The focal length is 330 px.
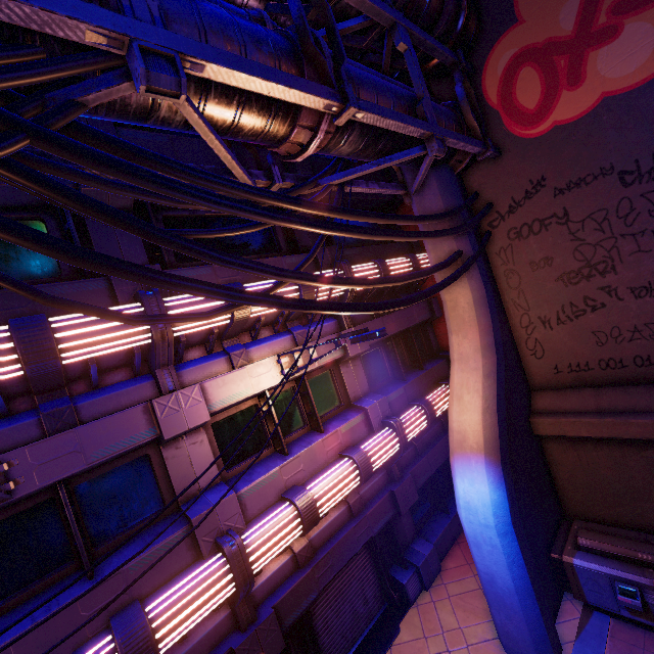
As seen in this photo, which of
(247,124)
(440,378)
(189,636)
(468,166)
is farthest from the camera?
(440,378)

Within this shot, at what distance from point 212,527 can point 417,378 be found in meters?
7.53

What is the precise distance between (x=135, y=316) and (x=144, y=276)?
40.1 inches

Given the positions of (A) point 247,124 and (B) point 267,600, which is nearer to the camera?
(A) point 247,124

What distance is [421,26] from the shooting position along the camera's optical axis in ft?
22.6

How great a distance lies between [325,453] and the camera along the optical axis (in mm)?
8109

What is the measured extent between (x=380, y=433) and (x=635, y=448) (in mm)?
5787

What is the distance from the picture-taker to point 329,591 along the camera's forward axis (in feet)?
26.5

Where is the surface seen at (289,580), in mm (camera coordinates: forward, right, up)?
(7070, -806, -5491)

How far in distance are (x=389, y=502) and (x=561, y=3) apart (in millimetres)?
12399

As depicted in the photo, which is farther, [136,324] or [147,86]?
[136,324]

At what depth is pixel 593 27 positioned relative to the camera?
22.0 ft

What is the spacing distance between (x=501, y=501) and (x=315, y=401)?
15.8ft

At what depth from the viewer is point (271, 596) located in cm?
681

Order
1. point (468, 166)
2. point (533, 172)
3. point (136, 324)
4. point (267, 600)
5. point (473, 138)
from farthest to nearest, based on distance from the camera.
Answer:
point (468, 166), point (533, 172), point (473, 138), point (267, 600), point (136, 324)

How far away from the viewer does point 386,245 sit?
1154cm

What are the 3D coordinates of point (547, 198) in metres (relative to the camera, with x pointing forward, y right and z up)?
(7.91, 5.33, 3.10)

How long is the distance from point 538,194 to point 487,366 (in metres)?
4.41

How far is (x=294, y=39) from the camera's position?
14.3 feet

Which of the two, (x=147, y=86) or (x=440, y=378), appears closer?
(x=147, y=86)

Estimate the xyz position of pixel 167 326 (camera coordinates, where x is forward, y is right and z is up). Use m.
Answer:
(5.78, -2.83, 0.01)

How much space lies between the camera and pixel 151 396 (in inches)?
244

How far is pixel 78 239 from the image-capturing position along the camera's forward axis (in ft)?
19.1
